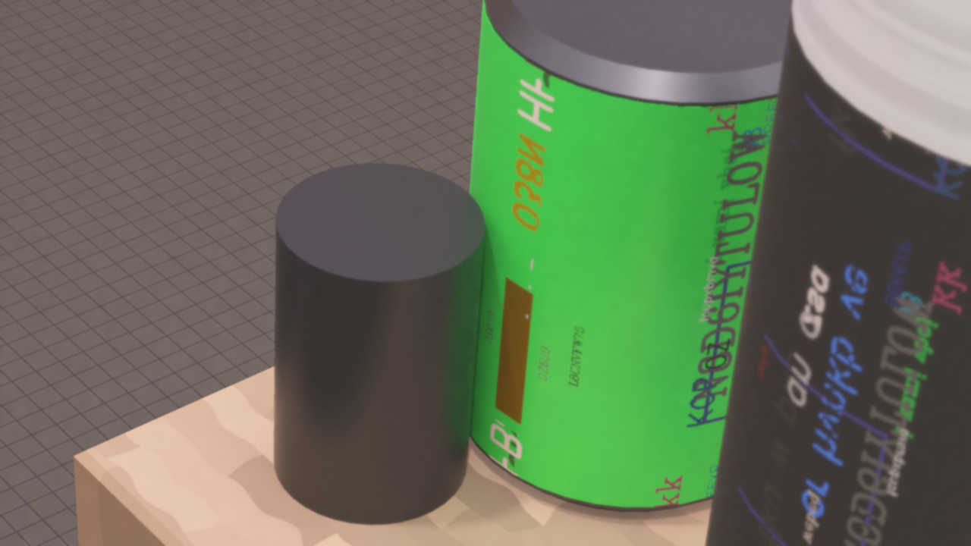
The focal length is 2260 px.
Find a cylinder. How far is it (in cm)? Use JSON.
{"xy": [375, 340], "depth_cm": 45.1}
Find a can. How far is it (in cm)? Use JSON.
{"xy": [617, 237], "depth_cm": 44.2}
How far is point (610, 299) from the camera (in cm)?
45.1
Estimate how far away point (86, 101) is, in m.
2.172
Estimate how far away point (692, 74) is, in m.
0.424
